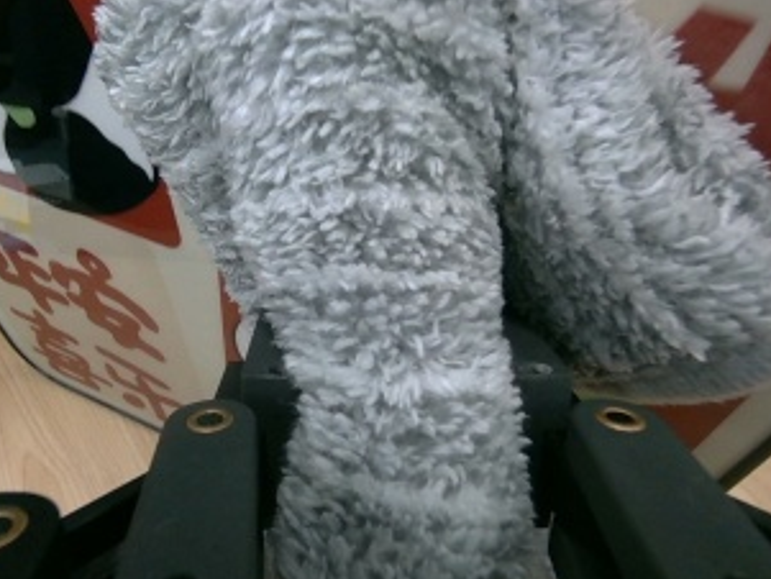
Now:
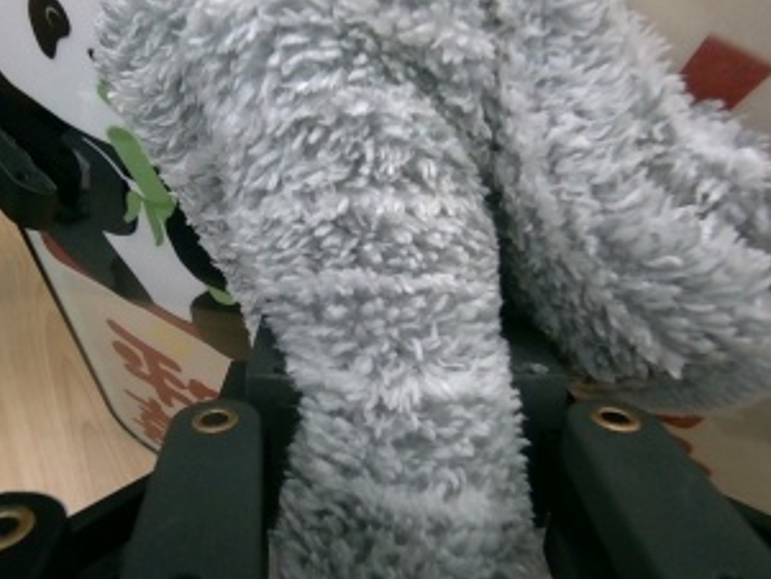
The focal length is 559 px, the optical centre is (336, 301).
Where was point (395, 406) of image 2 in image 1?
moved
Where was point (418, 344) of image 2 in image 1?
moved
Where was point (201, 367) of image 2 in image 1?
[45, 242]
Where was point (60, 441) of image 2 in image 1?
out of view
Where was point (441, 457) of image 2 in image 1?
moved
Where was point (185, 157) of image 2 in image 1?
moved
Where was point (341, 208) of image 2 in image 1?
moved
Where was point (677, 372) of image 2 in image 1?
moved
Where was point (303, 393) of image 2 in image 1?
moved
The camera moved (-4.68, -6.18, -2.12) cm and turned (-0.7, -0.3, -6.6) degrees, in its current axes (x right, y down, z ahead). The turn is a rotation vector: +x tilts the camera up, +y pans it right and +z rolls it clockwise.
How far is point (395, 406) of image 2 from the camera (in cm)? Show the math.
Same point in image 1: it moved, so can't triangulate
Depth ≈ 7.0 cm
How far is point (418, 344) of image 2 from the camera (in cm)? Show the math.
Same point in image 1: it moved, so can't triangulate
Depth ≈ 7.0 cm
